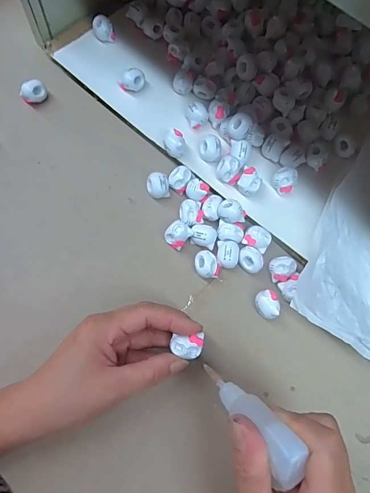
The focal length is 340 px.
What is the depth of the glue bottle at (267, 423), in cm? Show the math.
Endpoints: (205, 363), (283, 491)
Real span ≈ 9.7 cm
Apparent span = √((283 - 205)² + (491 - 363)²) = 150 px
Depth = focal length × real span / apparent span = 340 × 9.7 / 150 = 22.0 cm
